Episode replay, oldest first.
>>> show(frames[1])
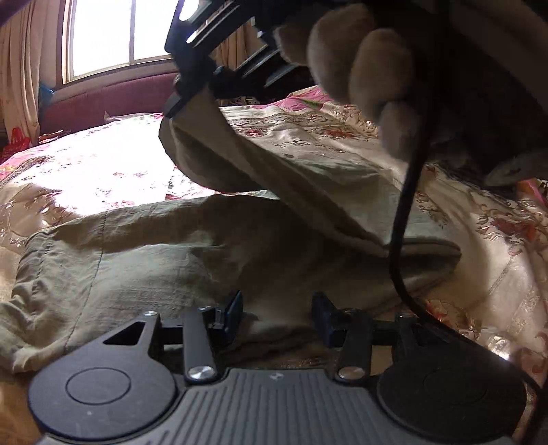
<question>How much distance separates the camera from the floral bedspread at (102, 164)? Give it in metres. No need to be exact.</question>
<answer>0.45 metres</answer>
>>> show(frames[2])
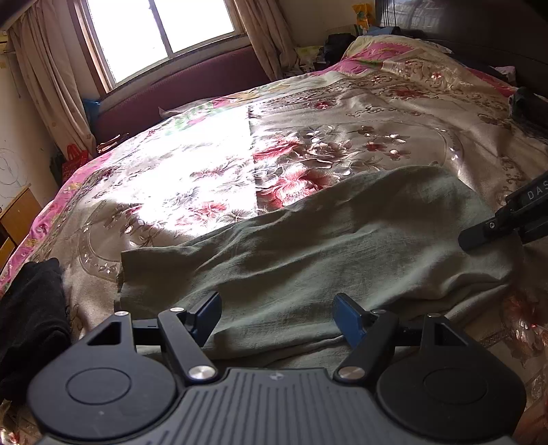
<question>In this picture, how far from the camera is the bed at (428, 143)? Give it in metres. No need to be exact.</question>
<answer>0.34 metres</answer>
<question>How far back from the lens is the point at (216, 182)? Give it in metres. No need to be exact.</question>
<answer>0.40 metres</answer>
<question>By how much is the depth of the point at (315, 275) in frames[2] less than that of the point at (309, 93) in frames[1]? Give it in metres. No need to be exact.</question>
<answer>0.84 metres</answer>
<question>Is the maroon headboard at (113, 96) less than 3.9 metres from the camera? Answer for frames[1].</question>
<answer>yep</answer>
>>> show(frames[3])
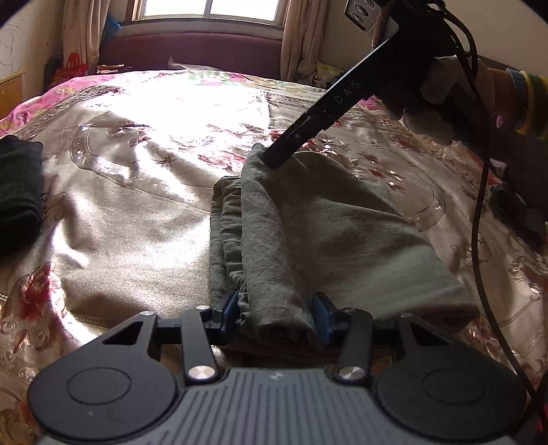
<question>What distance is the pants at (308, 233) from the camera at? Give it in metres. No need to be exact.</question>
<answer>0.20 metres</answer>
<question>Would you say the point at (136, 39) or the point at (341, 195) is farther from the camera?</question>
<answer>the point at (136, 39)</answer>
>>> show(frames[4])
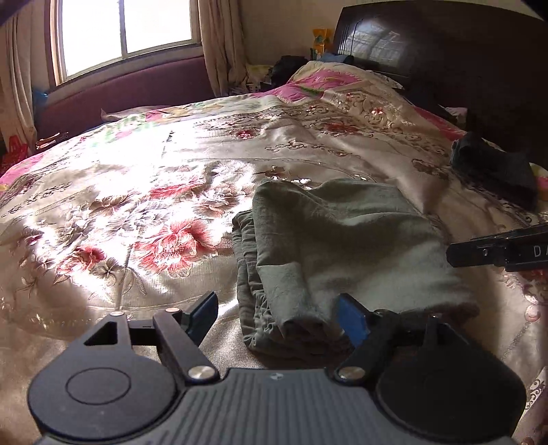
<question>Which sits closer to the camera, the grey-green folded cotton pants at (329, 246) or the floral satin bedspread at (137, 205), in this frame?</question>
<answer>the grey-green folded cotton pants</answer>
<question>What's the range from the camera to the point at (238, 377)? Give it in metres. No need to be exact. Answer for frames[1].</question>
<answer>0.06 metres</answer>
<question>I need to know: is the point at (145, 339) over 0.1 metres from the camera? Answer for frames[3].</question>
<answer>nope</answer>
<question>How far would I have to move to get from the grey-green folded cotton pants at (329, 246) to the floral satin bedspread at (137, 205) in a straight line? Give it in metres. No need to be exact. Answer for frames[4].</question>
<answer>0.30 metres</answer>
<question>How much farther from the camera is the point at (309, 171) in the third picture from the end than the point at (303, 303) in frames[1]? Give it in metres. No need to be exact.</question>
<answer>0.20 metres</answer>
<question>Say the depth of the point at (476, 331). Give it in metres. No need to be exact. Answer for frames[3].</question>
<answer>0.20 metres</answer>
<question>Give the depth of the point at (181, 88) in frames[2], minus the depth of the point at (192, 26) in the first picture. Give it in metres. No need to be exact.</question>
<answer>1.69 metres</answer>
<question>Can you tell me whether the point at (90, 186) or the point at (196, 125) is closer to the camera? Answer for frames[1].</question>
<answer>the point at (196, 125)</answer>
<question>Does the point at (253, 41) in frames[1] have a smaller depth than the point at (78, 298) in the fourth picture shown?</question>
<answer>nope</answer>
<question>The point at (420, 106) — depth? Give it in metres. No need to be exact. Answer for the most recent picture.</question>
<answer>0.68 metres</answer>
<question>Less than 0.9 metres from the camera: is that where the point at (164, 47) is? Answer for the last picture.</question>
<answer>nope</answer>
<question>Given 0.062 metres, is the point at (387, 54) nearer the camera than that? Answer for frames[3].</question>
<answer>nope</answer>
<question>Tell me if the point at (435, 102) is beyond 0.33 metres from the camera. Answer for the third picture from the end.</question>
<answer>yep</answer>
